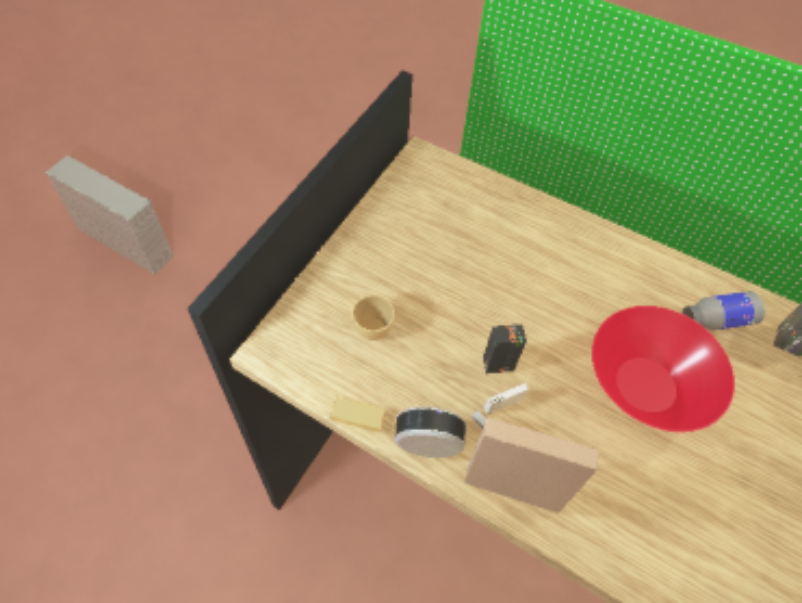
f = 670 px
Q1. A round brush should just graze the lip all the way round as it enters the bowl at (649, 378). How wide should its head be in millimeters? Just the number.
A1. 170

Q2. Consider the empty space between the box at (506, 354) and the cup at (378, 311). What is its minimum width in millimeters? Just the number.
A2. 128

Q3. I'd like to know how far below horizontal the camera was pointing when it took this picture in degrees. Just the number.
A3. 59

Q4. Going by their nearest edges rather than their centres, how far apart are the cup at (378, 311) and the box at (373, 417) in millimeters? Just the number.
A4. 89

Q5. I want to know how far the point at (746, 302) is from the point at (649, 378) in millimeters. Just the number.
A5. 175

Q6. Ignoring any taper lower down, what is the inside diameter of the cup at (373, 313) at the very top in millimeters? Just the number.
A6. 53

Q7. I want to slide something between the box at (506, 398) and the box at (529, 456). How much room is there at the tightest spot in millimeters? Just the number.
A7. 75

